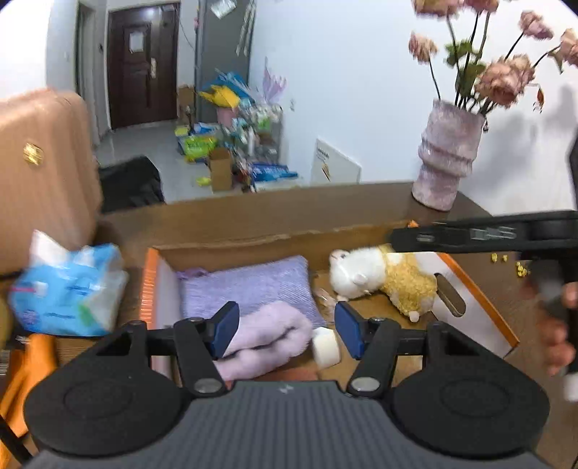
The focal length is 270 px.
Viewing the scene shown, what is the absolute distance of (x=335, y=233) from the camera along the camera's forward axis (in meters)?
0.311

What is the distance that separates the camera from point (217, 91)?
2.131 metres

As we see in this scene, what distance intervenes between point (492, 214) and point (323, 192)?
0.492 metres

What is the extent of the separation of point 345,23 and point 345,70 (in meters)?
0.259

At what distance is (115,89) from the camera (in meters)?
3.043

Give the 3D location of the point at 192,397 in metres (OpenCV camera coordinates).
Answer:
(-0.024, 0.039, 0.056)

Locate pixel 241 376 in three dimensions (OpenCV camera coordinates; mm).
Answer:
(-36, 104, 187)

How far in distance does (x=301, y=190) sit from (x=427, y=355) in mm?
481

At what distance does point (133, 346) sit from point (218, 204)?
41.1 cm

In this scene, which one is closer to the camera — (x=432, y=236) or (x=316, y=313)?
(x=432, y=236)

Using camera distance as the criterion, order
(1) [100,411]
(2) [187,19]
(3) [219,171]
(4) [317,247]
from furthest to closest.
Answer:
(2) [187,19], (3) [219,171], (4) [317,247], (1) [100,411]

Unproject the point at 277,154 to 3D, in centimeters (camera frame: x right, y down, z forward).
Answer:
(-7.8, -65.4, 196.4)

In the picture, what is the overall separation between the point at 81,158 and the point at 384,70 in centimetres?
103.7

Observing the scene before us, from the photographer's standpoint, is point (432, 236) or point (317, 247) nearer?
point (432, 236)

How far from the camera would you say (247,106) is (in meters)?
1.893

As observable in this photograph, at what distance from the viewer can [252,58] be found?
2.202m

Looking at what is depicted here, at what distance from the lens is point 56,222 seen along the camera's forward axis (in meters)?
0.246

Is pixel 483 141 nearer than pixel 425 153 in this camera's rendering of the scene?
No

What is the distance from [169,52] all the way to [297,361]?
4.526m

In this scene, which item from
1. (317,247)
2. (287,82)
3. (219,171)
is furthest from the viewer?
(219,171)

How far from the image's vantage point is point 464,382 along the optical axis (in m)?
0.051

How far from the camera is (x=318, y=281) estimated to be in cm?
32.2

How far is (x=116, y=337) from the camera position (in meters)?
0.077
